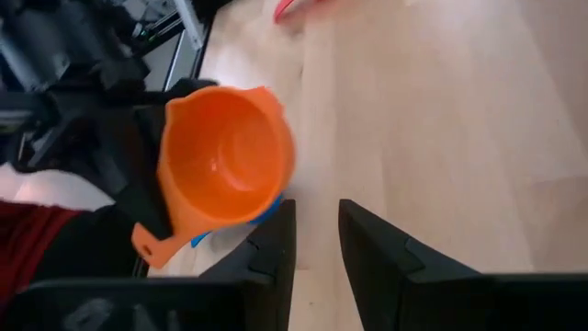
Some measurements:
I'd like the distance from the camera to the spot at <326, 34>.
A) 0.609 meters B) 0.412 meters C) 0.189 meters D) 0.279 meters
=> B)
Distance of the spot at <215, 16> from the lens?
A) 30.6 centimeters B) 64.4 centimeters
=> B)
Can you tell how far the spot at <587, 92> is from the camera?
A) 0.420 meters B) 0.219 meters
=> B)
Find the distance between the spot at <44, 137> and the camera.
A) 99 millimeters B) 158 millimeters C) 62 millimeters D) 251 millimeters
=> B)
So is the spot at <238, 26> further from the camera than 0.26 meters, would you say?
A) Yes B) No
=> A)
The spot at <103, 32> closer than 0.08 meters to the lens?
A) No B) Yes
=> A)
